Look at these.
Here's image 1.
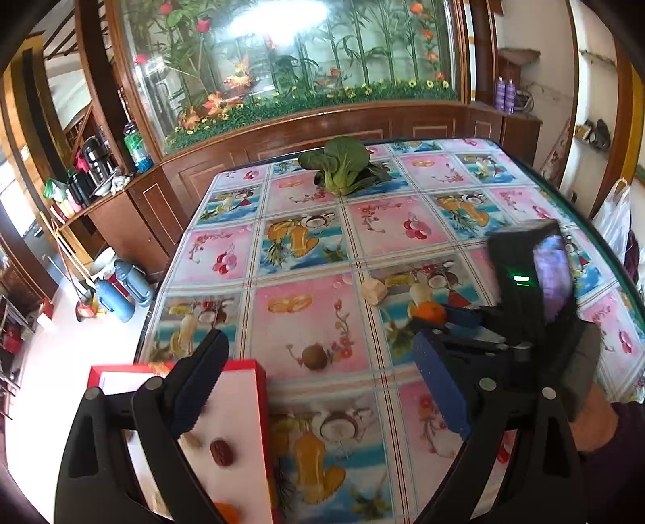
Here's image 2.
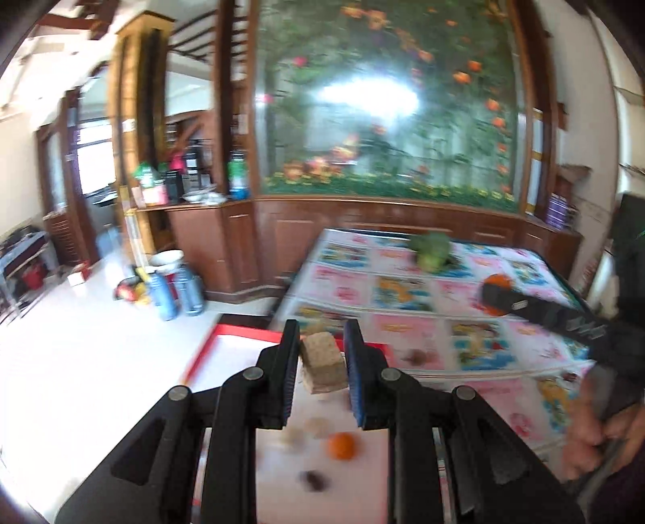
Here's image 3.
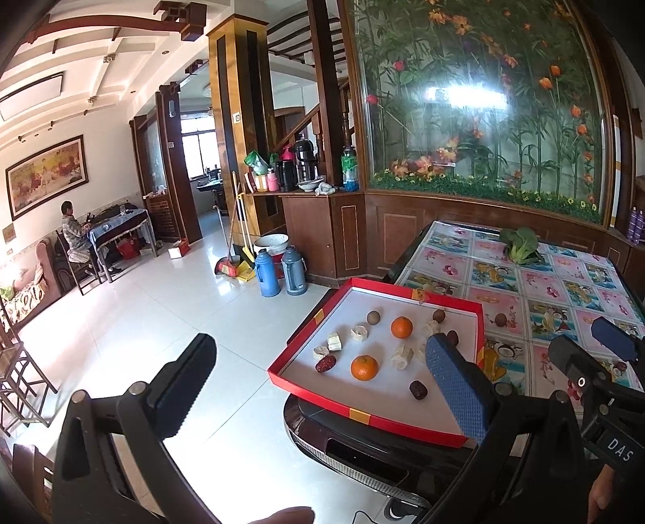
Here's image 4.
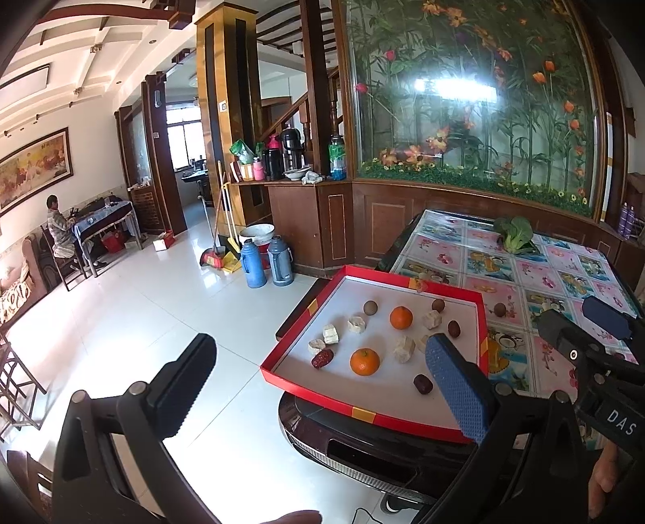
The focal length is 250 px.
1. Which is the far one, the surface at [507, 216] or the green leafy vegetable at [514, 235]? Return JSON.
{"result": "surface at [507, 216]"}
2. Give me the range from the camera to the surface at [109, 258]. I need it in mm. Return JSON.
{"result_mm": 2603}
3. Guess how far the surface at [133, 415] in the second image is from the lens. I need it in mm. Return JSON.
{"result_mm": 796}
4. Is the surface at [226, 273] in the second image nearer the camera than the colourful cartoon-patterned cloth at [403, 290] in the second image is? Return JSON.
{"result": false}
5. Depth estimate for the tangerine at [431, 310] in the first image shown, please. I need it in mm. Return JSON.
{"result_mm": 218}
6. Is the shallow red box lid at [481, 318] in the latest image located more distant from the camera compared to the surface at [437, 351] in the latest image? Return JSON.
{"result": true}
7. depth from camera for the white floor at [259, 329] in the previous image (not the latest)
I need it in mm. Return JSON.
{"result_mm": 1538}
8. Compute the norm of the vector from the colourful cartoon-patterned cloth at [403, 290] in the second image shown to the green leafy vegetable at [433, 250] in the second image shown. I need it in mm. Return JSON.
{"result_mm": 134}
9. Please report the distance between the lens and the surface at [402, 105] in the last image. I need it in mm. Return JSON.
{"result_mm": 1226}
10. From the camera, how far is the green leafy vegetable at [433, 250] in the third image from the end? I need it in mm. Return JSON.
{"result_mm": 545}
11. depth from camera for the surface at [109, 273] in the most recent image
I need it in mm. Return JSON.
{"result_mm": 2244}
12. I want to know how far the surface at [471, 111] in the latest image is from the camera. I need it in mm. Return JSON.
{"result_mm": 1041}
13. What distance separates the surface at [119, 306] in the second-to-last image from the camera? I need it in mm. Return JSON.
{"result_mm": 1867}
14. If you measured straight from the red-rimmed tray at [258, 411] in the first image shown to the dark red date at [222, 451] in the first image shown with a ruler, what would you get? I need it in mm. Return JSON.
{"result_mm": 54}
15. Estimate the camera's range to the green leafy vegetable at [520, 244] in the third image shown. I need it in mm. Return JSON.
{"result_mm": 505}
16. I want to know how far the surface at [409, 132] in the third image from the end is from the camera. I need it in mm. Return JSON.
{"result_mm": 1218}
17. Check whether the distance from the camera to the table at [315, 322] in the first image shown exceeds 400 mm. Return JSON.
{"result": false}
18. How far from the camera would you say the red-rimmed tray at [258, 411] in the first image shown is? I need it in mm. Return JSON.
{"result_mm": 170}
